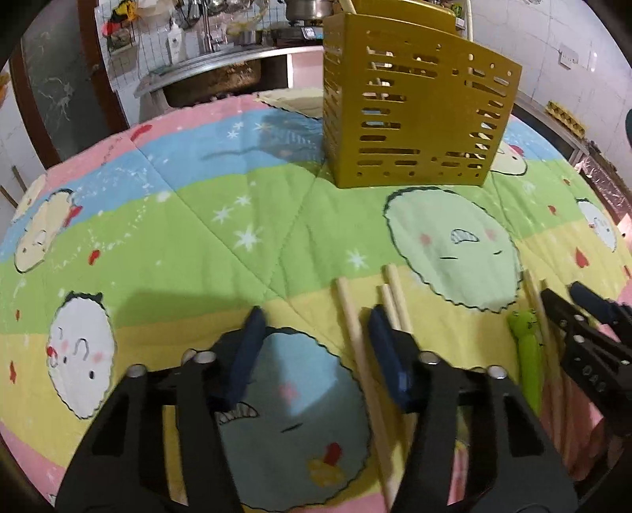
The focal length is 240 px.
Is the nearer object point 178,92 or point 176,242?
point 176,242

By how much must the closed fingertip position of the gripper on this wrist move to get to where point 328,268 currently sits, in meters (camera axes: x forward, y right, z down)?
(0.007, 0.008, -0.025)

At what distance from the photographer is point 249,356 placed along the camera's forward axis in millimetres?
89

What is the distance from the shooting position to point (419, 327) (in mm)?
116

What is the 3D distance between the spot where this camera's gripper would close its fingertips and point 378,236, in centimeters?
6.2

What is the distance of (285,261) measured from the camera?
0.464 ft

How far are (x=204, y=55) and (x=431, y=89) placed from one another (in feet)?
4.242

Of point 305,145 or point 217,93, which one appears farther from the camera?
point 217,93

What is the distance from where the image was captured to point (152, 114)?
0.638 m

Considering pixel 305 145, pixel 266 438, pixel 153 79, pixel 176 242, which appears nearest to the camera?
pixel 266 438

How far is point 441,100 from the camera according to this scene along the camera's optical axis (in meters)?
0.128

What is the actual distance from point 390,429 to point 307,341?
0.061 meters

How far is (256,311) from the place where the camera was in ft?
0.367

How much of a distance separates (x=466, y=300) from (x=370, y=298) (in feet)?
0.201

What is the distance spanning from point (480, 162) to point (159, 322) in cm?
27.4

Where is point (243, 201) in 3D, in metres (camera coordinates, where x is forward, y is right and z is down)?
(0.169, -0.052, -0.036)

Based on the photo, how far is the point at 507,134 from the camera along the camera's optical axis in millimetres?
266

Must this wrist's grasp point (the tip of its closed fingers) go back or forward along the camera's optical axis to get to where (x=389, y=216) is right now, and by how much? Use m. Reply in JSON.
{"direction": "forward", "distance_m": 0.030}

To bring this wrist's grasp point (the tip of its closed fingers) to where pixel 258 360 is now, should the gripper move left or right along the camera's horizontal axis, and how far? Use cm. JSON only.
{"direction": "left", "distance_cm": 2.8}

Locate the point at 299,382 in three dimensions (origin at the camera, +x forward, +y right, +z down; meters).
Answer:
(0.102, -0.008, 0.061)

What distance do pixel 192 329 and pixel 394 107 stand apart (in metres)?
0.181

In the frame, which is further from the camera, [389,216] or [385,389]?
[389,216]

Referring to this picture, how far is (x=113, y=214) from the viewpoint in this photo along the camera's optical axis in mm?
165

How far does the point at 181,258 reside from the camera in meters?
0.141

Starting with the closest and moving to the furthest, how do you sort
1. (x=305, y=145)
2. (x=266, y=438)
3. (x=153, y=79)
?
(x=266, y=438) → (x=305, y=145) → (x=153, y=79)

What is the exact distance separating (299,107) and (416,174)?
0.170 meters

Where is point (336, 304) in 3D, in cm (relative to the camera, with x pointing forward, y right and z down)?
(12.6, 1.1, 2.8)
